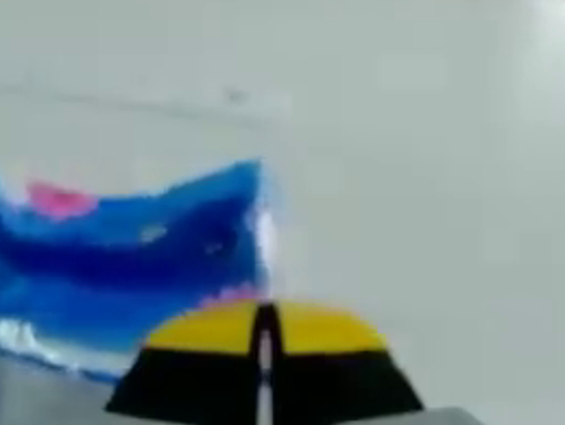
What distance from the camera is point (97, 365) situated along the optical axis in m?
0.131

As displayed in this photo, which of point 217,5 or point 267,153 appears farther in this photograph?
point 217,5

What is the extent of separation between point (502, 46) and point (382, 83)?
0.223m

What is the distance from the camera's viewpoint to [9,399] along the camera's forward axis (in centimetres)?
17.7

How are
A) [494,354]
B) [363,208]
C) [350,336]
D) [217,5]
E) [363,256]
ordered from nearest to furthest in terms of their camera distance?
[350,336]
[494,354]
[363,256]
[363,208]
[217,5]

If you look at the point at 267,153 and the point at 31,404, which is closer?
the point at 31,404

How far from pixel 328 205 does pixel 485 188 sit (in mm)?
118

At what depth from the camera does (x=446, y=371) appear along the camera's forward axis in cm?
21.1

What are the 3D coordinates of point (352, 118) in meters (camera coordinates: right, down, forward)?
(0.057, -0.074, 0.366)

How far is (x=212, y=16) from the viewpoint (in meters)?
0.513

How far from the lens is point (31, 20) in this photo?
48.2 centimetres

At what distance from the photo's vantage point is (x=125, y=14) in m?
0.506

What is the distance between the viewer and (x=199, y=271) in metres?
0.157

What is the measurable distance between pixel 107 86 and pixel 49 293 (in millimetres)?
278

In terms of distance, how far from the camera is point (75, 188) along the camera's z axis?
28.4 cm

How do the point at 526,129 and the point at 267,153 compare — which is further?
the point at 526,129

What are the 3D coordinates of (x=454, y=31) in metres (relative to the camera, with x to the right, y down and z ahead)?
(0.224, -0.220, 0.531)

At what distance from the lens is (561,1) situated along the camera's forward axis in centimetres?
72.0

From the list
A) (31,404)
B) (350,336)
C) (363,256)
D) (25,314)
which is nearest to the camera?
(350,336)

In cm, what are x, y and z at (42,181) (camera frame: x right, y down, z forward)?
(-16.0, -1.4, 28.3)

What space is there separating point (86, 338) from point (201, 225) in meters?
0.055

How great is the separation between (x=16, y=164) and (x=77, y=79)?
129 mm

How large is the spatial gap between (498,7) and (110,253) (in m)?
0.707
